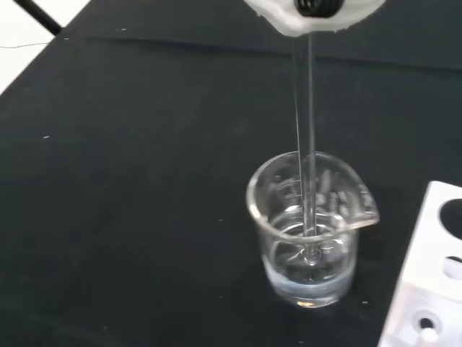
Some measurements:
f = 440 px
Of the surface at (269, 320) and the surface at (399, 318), the surface at (399, 318) is higher.
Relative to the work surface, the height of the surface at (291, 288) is 26 mm.
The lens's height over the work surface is 317 mm.
